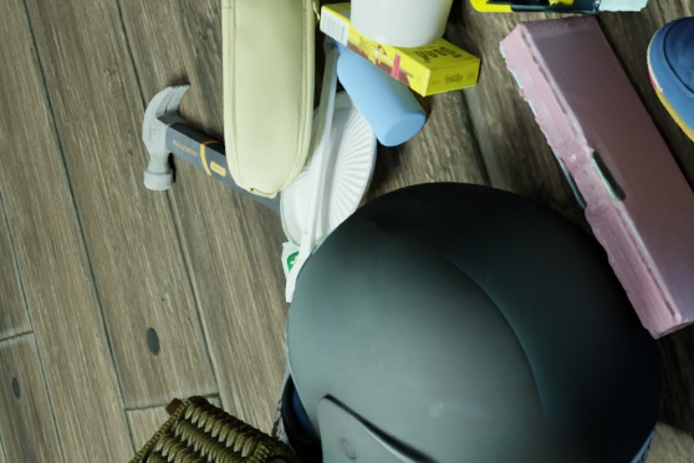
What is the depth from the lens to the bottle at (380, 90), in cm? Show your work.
Edge pixels: (339, 42), (404, 143)
Real span parallel to the image plane ≈ 10.9 cm
Apparent span = √((404 - 339)² + (143 - 42)²) = 120 px
Focal length ≈ 1140 px
Distance from the camera = focal length · real span / apparent span = 1140 · 10.9 / 120 = 103.5 cm
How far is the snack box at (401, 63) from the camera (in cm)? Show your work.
Edge pixels: (319, 23), (477, 82)
Real span parallel to the image plane ≈ 14.6 cm
Apparent span = √((477 - 319)² + (82 - 23)²) = 169 px
Distance from the camera = focal length · real span / apparent span = 1140 · 14.6 / 169 = 98.5 cm
